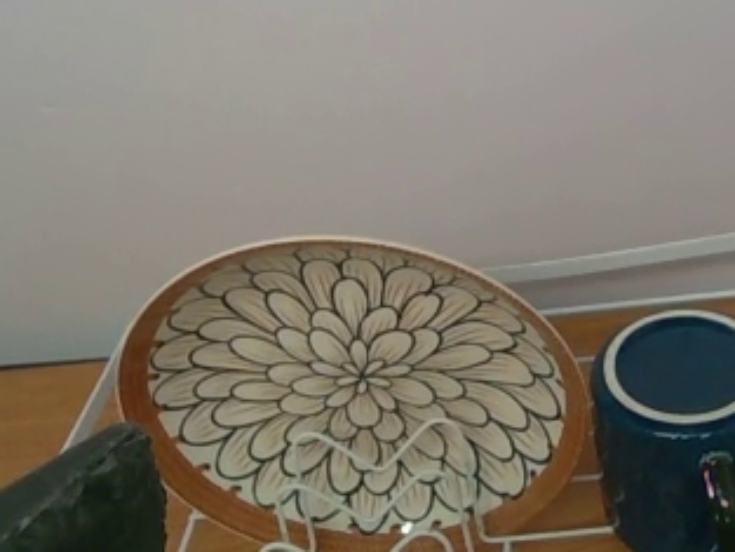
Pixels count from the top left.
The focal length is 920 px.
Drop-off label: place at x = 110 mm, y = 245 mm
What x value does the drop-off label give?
The label gives an x value of 110 mm.
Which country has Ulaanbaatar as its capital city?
Ulaanbaatar is the capital of Mongolia.
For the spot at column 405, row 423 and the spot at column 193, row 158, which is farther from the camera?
The spot at column 193, row 158 is the more distant one.
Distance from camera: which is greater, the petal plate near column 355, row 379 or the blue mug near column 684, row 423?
The petal plate is further.
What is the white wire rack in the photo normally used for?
Holding dishes while they dry
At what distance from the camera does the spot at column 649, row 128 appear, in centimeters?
52.1 centimeters from the camera.
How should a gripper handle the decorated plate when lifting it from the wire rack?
Grip it gently but firmly by the rim and lift it clear of the wires without knocking anything nearby.
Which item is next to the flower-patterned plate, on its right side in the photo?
A dark blue mug, turned upside down, is to the right of the plate.
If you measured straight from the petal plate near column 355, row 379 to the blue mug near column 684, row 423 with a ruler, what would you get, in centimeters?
About 15.0 centimeters, straight-line.
